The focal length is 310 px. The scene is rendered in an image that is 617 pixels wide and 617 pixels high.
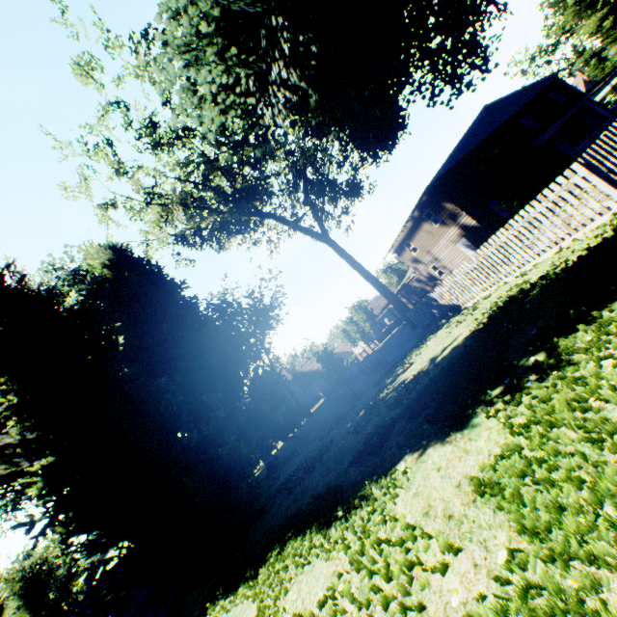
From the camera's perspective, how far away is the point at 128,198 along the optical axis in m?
23.3

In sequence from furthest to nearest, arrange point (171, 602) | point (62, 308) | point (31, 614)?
point (31, 614)
point (62, 308)
point (171, 602)

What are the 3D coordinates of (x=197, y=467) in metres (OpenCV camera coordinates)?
(-4.15, 5.92, 11.51)

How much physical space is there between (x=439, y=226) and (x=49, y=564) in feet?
314

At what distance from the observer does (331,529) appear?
16.0 feet

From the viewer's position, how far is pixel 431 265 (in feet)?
102

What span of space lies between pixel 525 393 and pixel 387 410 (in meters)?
5.09

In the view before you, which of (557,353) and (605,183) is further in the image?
(605,183)

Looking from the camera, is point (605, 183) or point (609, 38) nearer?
point (605, 183)

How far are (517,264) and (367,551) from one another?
864 cm

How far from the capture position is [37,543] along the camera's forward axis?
412 inches

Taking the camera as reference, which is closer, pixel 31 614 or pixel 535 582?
pixel 535 582

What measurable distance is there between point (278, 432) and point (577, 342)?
25354 millimetres

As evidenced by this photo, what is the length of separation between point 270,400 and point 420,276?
20.6m

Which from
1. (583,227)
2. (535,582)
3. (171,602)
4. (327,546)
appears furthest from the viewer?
(171,602)

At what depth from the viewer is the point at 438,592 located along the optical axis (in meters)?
2.33

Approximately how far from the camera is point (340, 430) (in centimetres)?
1184

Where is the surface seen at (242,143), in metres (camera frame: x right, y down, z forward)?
(-3.94, -9.86, 18.41)

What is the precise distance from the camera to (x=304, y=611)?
11.8 ft

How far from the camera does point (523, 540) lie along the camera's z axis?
2.11m

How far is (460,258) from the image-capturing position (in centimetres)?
2761

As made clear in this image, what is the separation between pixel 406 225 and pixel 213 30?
2318 cm

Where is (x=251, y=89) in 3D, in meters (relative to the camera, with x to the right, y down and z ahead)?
(-2.38, -9.11, 12.82)
